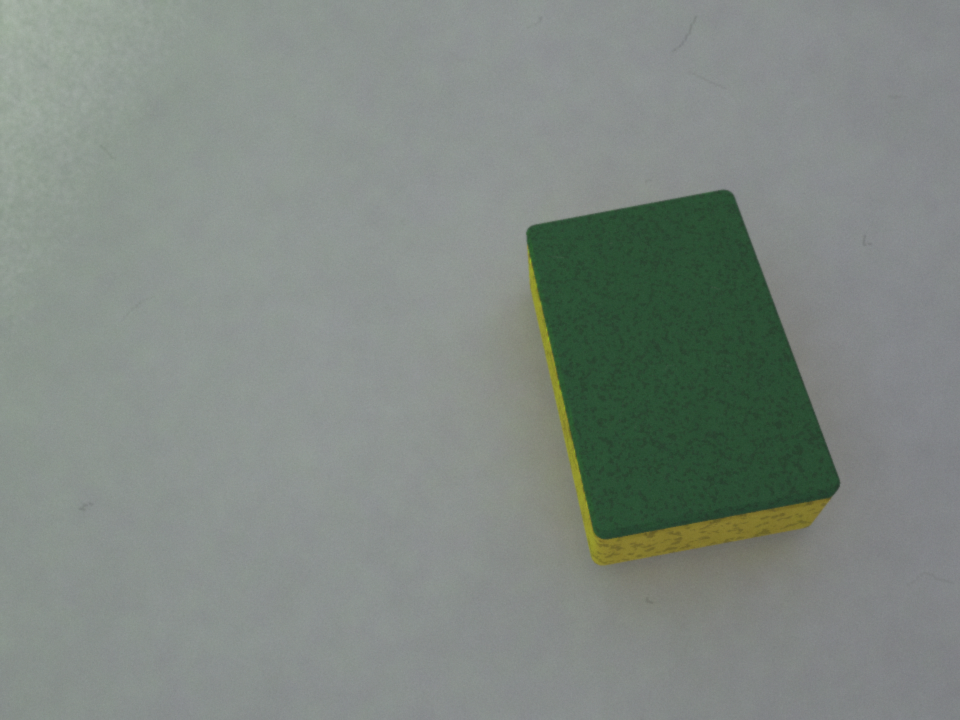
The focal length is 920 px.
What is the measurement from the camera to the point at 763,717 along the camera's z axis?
24.4 centimetres

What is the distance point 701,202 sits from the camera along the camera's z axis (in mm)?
281

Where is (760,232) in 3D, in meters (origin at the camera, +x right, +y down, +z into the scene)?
(0.096, -0.043, 0.314)

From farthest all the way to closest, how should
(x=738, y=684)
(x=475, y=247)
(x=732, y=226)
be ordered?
(x=475, y=247) > (x=732, y=226) > (x=738, y=684)

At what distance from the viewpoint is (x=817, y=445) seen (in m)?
0.24

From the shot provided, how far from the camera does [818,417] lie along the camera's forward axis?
0.923 ft

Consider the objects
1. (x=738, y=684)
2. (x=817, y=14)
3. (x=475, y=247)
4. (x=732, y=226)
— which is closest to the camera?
(x=738, y=684)

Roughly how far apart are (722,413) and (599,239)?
0.216 feet

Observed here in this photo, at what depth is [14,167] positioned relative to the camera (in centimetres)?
35.6

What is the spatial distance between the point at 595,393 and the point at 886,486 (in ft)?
0.30

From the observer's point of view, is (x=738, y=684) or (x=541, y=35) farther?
(x=541, y=35)

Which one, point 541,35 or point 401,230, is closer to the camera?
point 401,230

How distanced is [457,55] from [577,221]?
0.392 ft

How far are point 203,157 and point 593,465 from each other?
0.20 m

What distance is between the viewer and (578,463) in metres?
0.25

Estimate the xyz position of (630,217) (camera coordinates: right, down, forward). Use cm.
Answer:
(4.6, -4.4, 28.1)

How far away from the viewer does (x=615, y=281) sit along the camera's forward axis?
0.27 metres

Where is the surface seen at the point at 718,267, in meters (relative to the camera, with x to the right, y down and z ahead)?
(0.070, -0.027, 0.270)

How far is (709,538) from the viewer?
0.843 ft

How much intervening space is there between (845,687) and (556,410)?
112 millimetres

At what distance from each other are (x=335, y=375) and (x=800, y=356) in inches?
5.88

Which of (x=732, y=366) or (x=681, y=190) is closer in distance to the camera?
(x=732, y=366)

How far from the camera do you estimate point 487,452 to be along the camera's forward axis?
11.23 inches
